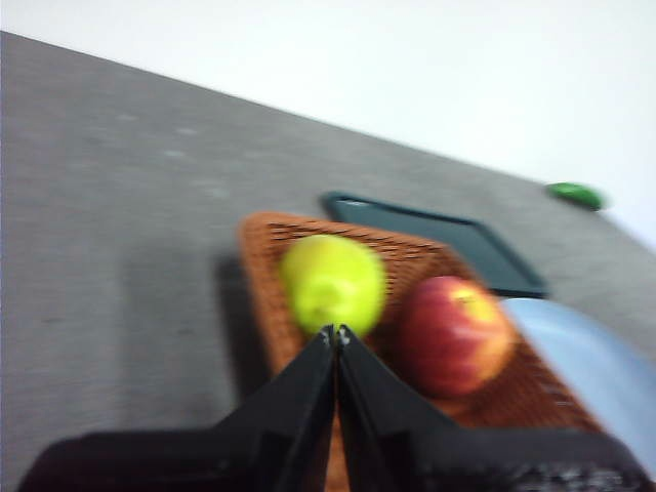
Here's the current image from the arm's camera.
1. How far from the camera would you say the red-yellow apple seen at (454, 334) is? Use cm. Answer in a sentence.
Looking through the camera, the red-yellow apple seen at (454, 334) is about 27.9 centimeters away.
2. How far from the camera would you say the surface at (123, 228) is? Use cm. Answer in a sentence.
Looking through the camera, the surface at (123, 228) is about 35.6 centimeters away.
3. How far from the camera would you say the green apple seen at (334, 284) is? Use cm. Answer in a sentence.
Looking through the camera, the green apple seen at (334, 284) is about 26.4 centimeters away.
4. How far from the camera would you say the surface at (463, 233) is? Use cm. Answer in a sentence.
Looking through the camera, the surface at (463, 233) is about 63.0 centimeters away.
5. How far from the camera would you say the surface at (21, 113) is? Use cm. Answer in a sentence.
Looking through the camera, the surface at (21, 113) is about 44.1 centimeters away.
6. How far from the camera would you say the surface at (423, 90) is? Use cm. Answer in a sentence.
Looking through the camera, the surface at (423, 90) is about 85.8 centimeters away.
